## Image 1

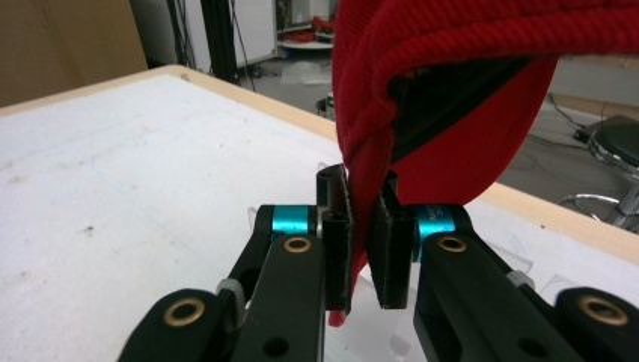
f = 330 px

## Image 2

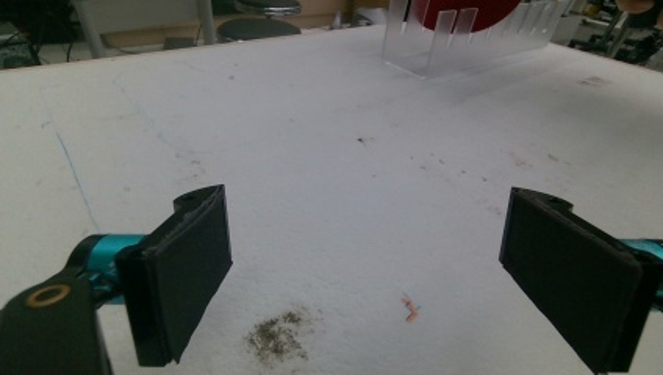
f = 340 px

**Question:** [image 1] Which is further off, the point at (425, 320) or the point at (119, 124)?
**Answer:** The point at (119, 124).

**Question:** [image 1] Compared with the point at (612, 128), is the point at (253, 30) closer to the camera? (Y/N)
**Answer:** N.

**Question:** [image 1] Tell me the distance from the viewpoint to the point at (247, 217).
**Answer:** Roughly 27.9 centimeters.

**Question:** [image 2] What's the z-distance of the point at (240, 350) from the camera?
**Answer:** Roughly 12.5 centimeters.

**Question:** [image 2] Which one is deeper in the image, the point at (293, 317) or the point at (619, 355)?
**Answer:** The point at (293, 317).

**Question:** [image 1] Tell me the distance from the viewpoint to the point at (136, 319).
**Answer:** Roughly 20.4 centimeters.

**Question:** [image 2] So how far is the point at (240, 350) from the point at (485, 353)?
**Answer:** Roughly 9.5 centimeters.

